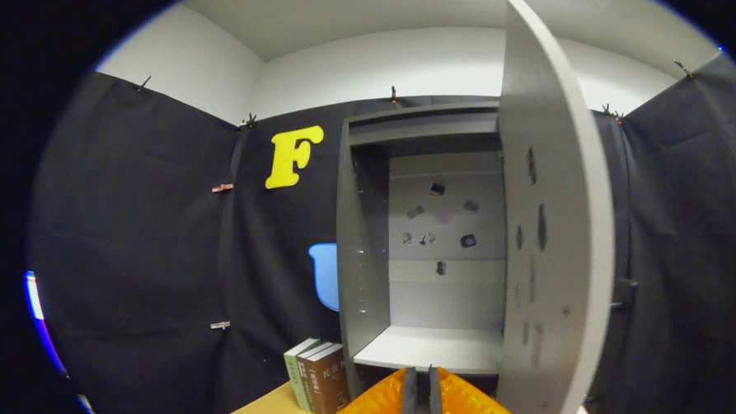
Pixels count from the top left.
Tell me how far into the scene the spot at (289,230) sits, measured from the camera. (Unit: cm) Digits only.
Answer: 73.9
Tell me how far into the scene the spot at (243,285) sits, measured from the camera. (Unit: cm) Digits only.
Answer: 75.4
Tell me how far into the scene the spot at (249,214) sits, measured from the camera. (Unit: cm) Digits only.
Answer: 79.3
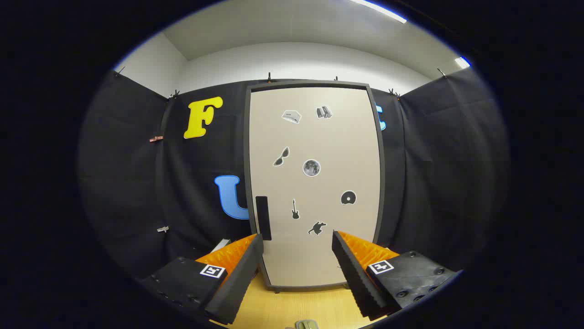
Tell me how far into the scene the closed cabinet at (314,183) sits, measured from the camera. (Unit: cm) Digits only.
Answer: 37.4
Tell me how far into the scene the dark handle at (263,217) sits, measured from the camera. (Unit: cm) Digits only.
Answer: 37.8
Tell me how far into the scene the spot at (267,257) sits, measured from the camera. (Unit: cm) Digits only.
Answer: 38.0
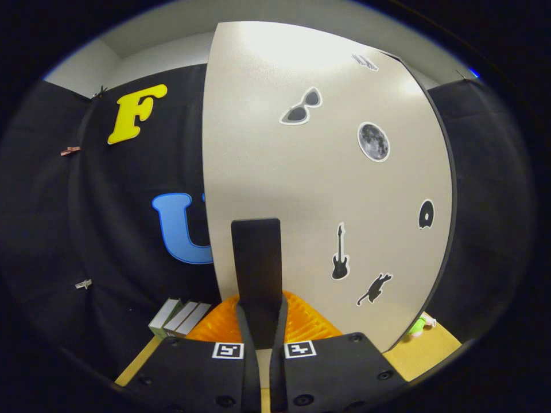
Tell me how far into the scene the cabinet door at (328,189) sits, measured from the camera. (Unit: cm) Digits only.
Answer: 16.2
Tell me how far into the scene the spot at (213,182) sits, measured from the camera. (Unit: cm) Digits only.
Answer: 14.8
Tell me how far into the scene the black cloth wall at (121,230) sits, measured from the camera. (Unit: cm) Digits only.
Answer: 59.9
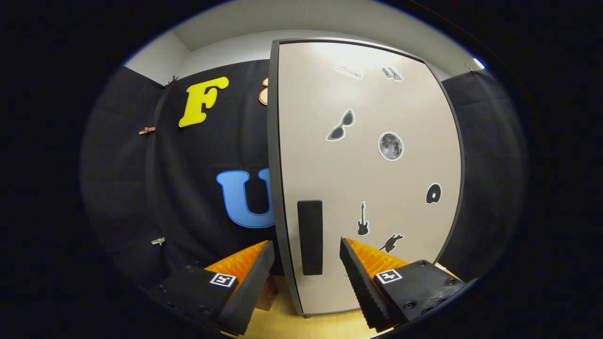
Tell me how far into the scene the dark upright handle at (310,236) sits, measured from the camera. (Unit: cm) Digits only.
Answer: 20.9
Tell me how far into the scene the spot at (222,218) sits, measured from the camera. (Unit: cm) Digits only.
Answer: 69.3
Tell me how far into the scene the spot at (319,135) sits, measured from the camera. (Unit: cm) Digits only.
Answer: 20.7
